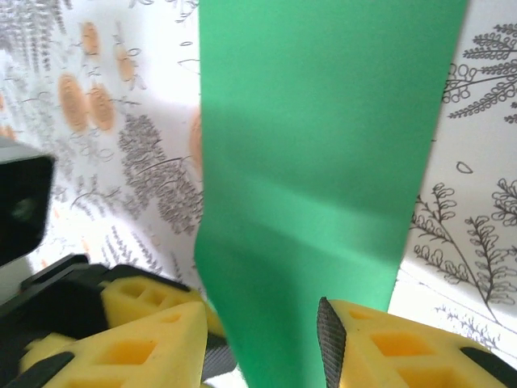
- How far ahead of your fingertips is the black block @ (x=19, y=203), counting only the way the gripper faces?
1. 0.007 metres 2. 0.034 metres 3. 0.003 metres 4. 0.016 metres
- 2
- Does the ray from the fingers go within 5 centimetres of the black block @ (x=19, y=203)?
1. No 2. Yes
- 1
